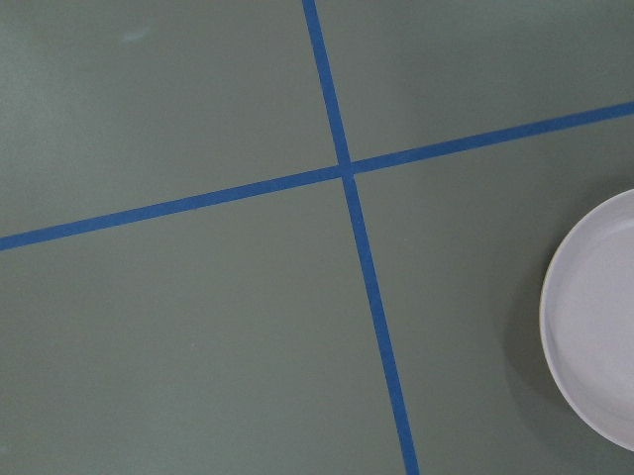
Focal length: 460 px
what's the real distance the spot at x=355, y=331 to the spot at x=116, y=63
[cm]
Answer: It comes to 28.7 cm.
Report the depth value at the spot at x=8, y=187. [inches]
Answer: About 14.4 in from the camera.
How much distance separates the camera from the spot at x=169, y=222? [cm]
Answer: Its depth is about 36.3 cm.
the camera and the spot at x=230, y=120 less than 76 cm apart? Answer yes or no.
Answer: Yes
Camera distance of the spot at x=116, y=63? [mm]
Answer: Approximately 371 mm.
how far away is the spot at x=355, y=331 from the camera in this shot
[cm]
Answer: Roughly 35.9 cm from the viewpoint.
